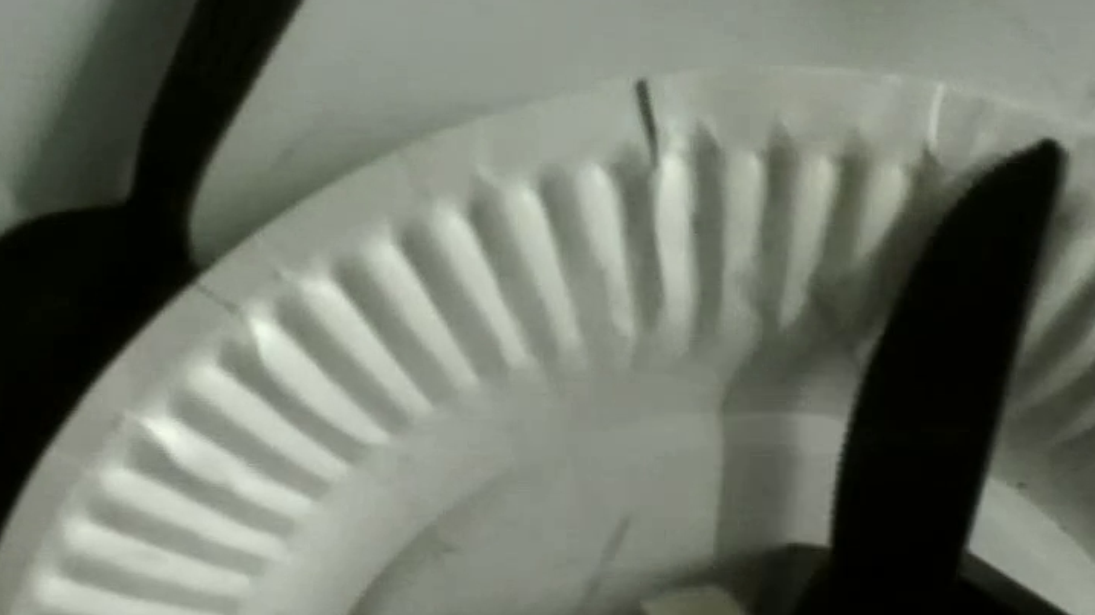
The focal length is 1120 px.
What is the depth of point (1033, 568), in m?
0.163
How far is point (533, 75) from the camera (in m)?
0.149
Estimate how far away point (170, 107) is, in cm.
14.7
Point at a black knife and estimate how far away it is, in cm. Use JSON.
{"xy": [947, 336], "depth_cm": 13.7}
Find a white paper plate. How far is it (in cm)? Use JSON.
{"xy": [145, 582], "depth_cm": 14.7}
